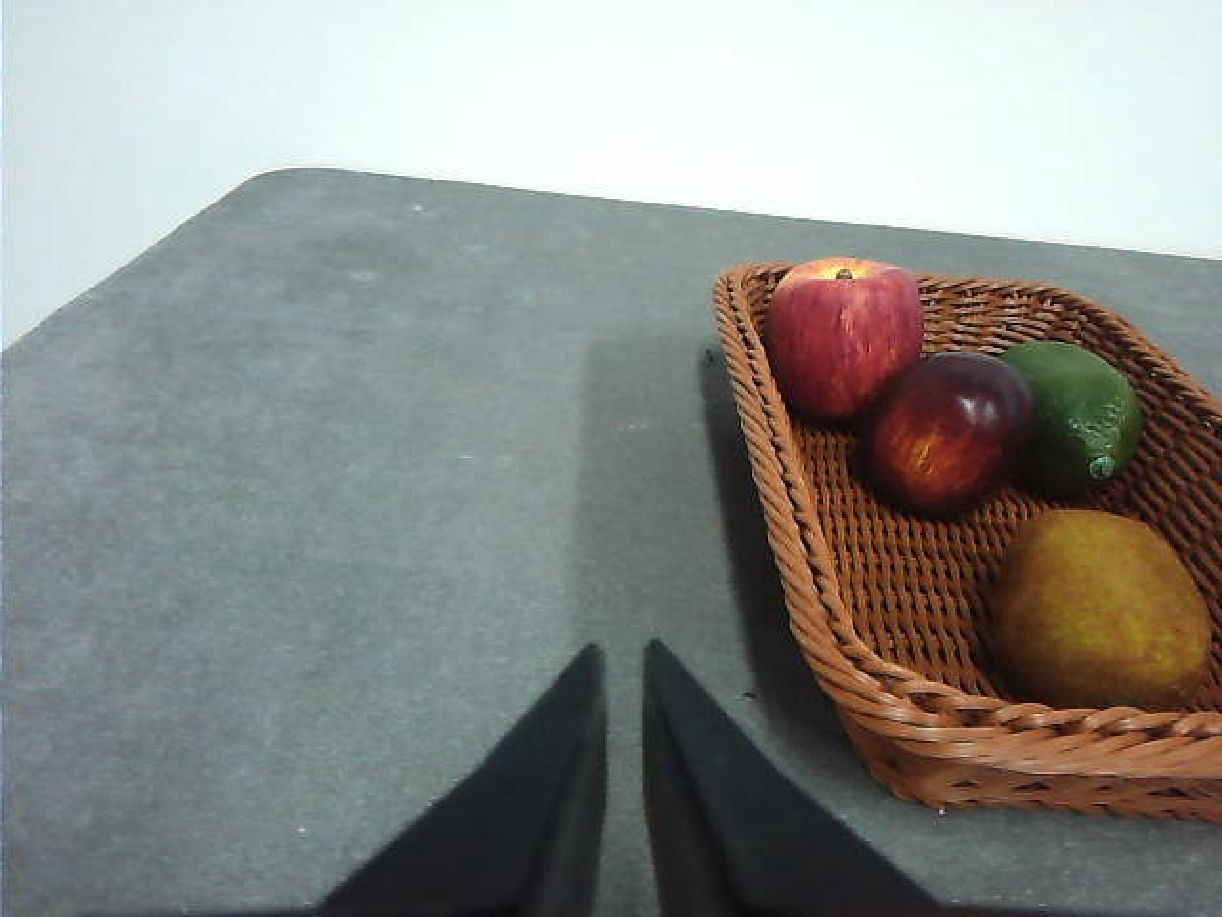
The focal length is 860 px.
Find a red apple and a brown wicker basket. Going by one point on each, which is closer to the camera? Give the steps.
Red apple: pixel (846, 316), depth ~ 36.4 cm
Brown wicker basket: pixel (884, 583), depth ~ 31.0 cm
Comparison: 31.0 < 36.4
Closer: brown wicker basket
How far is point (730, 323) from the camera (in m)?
0.369
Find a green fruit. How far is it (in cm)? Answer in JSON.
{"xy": [1089, 411], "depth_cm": 34.1}
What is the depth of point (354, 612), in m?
0.286
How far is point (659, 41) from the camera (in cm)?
64.3
